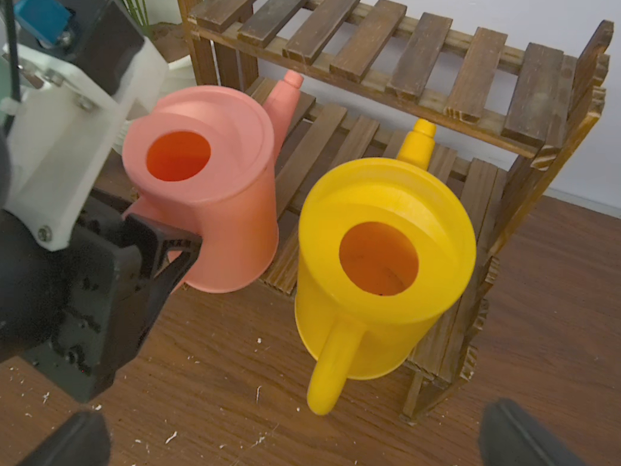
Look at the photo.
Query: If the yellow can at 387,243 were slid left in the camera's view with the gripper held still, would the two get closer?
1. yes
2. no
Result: 1
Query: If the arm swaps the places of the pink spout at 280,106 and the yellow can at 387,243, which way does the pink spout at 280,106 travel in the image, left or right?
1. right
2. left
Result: 1
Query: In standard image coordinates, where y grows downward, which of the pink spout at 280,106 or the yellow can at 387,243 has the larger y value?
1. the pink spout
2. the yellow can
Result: 2
